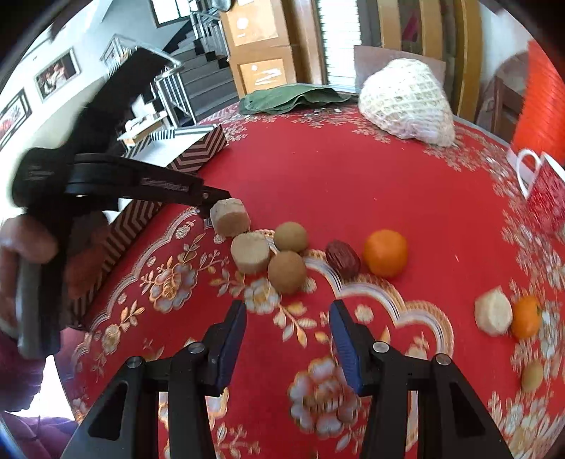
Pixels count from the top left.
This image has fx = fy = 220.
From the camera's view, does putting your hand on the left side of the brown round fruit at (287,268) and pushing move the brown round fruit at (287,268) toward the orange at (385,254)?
yes
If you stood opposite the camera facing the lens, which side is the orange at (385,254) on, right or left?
left
